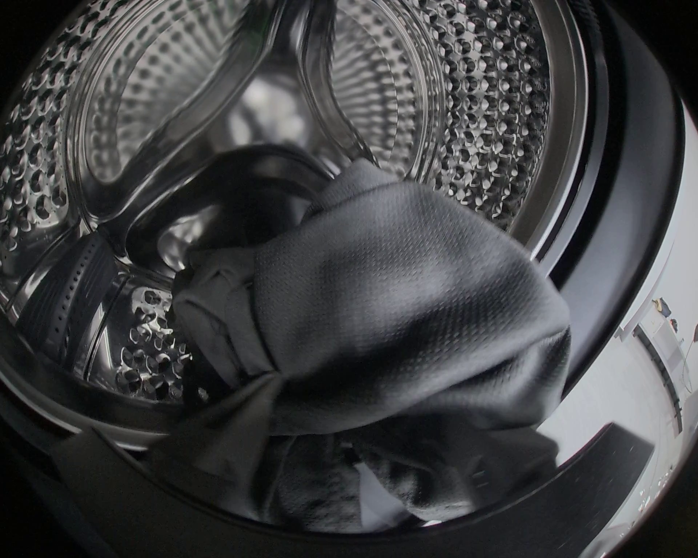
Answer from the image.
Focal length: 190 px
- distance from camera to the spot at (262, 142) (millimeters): 149
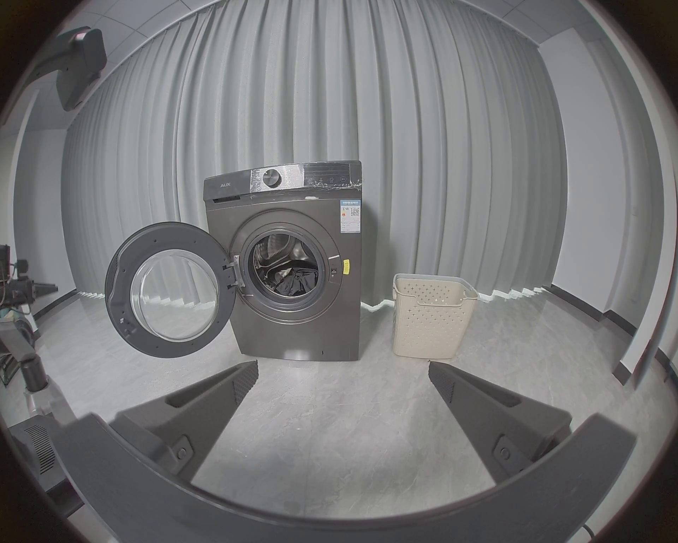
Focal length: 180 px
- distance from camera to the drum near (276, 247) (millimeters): 910
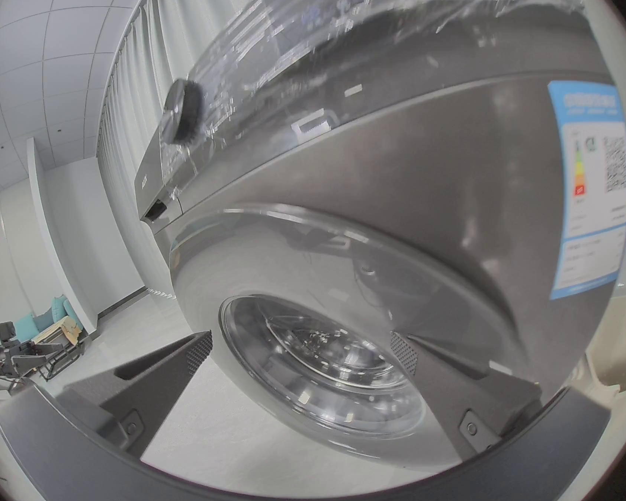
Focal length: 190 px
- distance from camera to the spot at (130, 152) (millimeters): 1195
